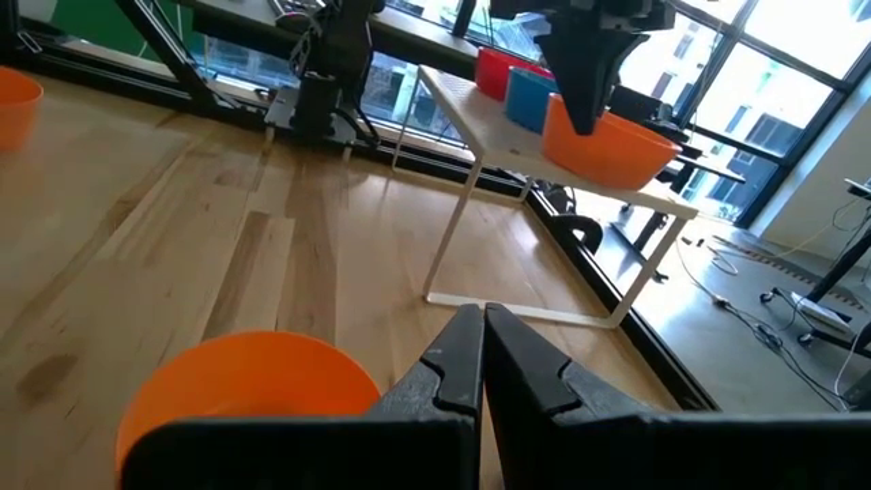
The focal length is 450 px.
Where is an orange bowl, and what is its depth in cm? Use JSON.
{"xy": [618, 157], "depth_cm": 36.8}
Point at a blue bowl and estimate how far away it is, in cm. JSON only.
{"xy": [531, 87], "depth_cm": 45.9}
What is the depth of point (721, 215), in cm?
433.0
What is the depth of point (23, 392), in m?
0.23
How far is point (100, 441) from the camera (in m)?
0.22
